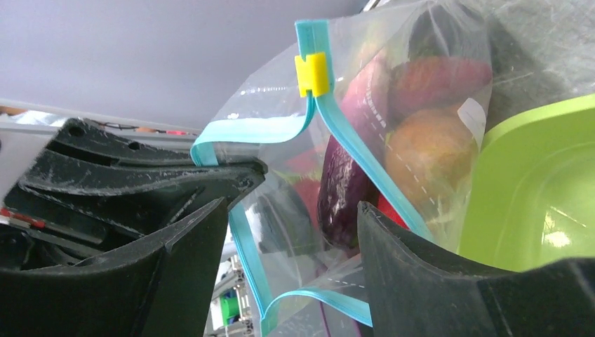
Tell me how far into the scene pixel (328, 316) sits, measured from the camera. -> About 0.480 metres.
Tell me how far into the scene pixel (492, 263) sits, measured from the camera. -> About 0.242 metres.
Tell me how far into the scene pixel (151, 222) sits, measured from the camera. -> About 0.189 metres.
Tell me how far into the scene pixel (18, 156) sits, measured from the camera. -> About 0.169 metres.
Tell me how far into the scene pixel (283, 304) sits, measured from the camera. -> About 0.206 metres.
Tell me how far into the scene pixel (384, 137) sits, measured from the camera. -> About 0.176 metres.
